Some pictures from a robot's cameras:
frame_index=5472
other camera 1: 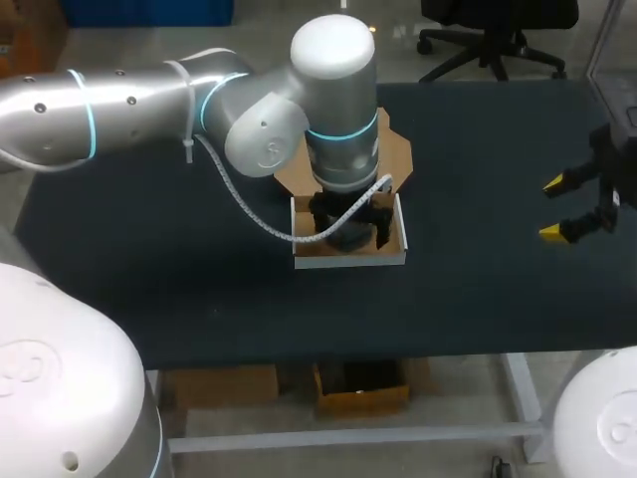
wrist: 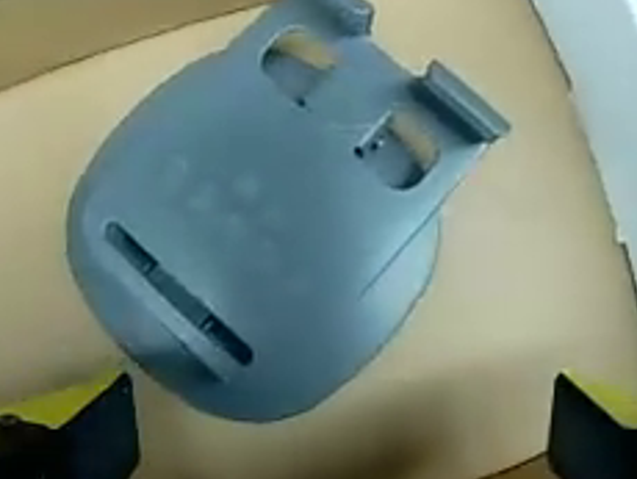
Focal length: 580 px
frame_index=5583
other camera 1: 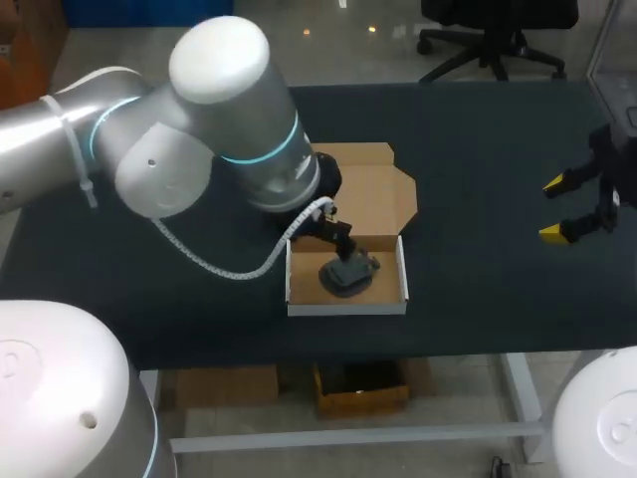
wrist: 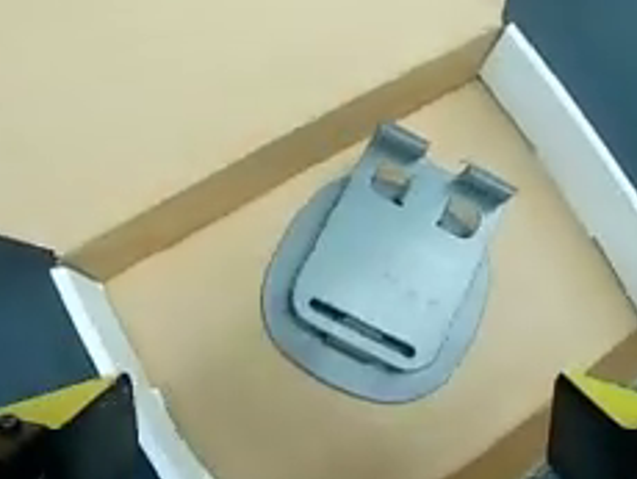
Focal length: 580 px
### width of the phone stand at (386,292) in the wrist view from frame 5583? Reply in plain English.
Somewhere near 87 millimeters.

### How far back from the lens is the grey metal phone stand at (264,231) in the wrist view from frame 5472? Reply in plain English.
144 millimeters, roughly.

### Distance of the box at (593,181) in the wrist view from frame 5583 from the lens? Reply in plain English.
The depth is 234 millimeters.

